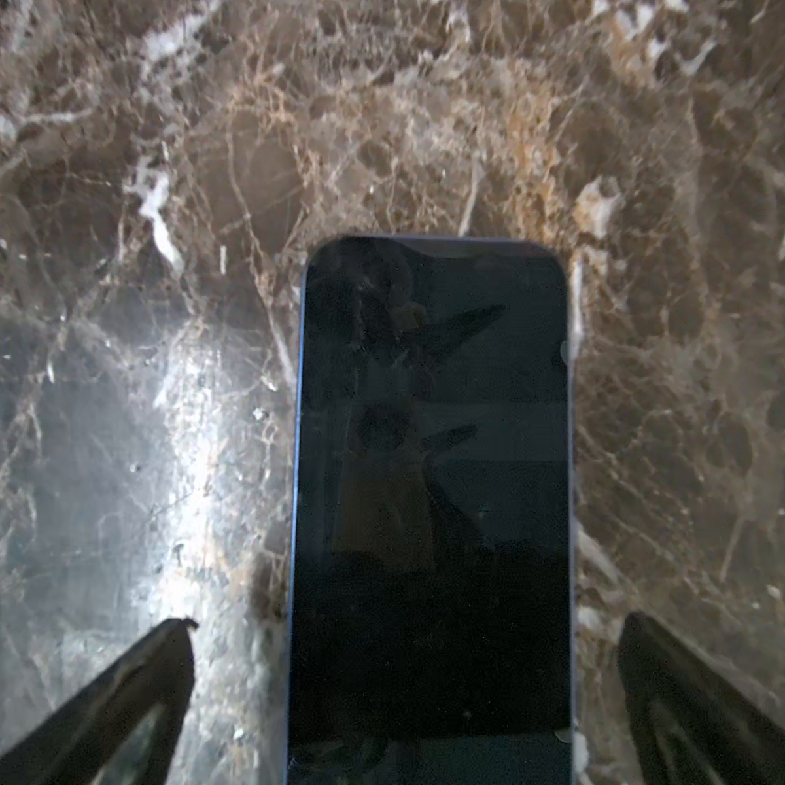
fingertips—the blue-edged phone located at (428, 677) distance? -> 31 mm.
